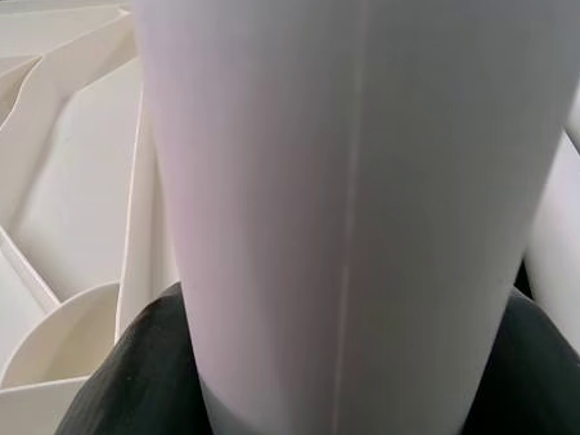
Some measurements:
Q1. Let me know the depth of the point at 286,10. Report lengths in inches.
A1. 1.8

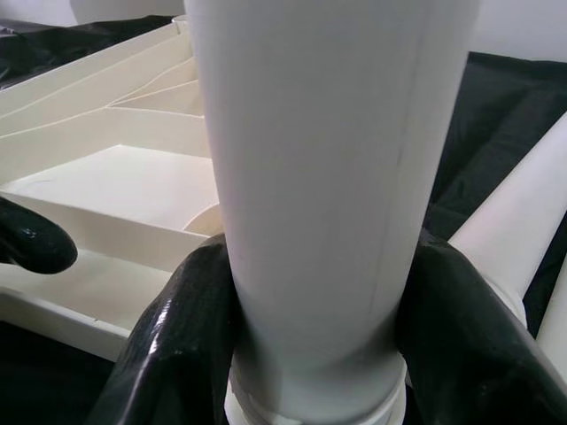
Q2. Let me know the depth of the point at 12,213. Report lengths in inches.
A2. 5.6

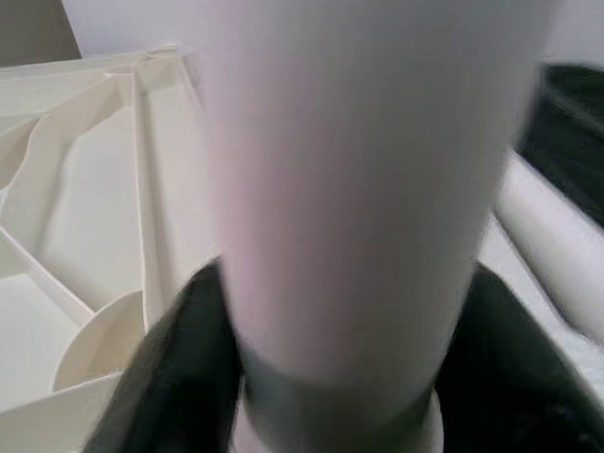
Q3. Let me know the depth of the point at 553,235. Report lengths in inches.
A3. 6.9

